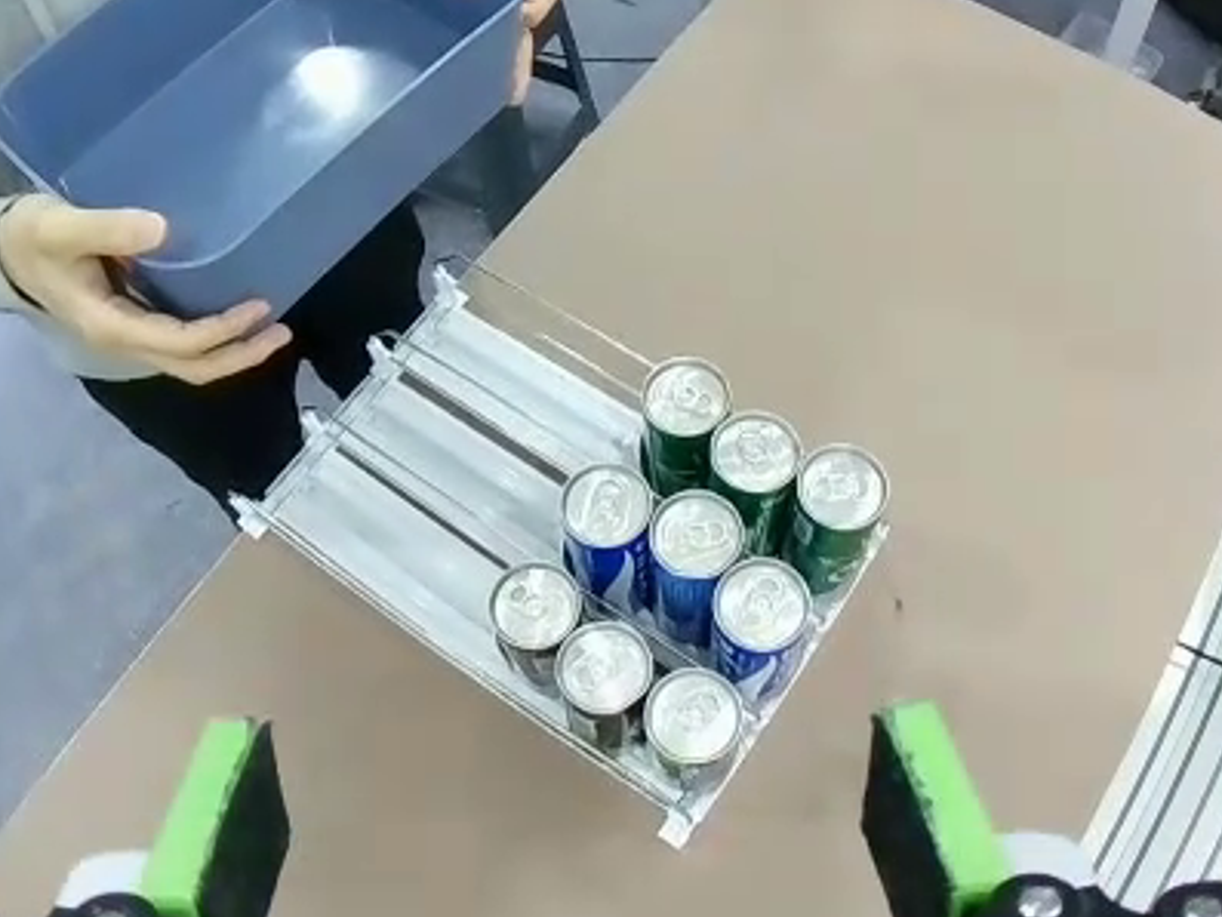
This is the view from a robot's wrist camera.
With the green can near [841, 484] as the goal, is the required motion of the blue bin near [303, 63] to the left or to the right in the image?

right

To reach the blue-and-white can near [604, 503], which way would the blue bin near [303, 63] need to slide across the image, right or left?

right

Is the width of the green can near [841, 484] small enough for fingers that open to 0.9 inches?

nope

